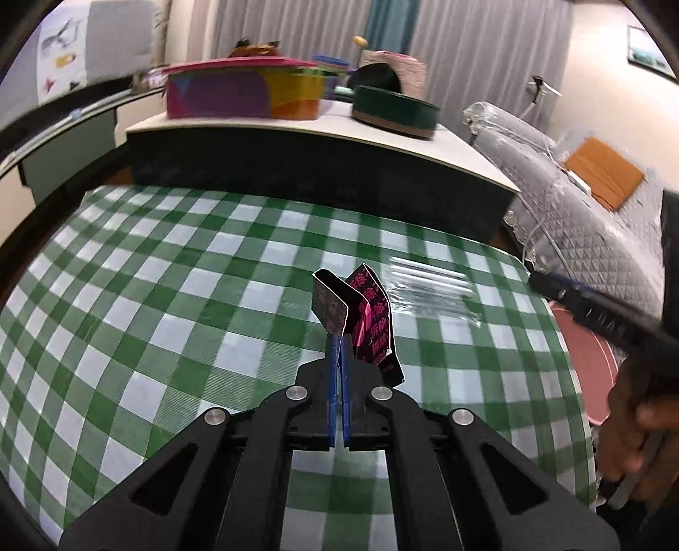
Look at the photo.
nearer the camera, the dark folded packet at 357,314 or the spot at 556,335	dark folded packet at 357,314
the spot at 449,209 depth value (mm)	317
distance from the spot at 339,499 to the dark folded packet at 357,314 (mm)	116
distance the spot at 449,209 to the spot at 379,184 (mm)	100
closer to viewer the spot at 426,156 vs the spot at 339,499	spot at 339,499
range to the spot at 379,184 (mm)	305
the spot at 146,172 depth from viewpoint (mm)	301
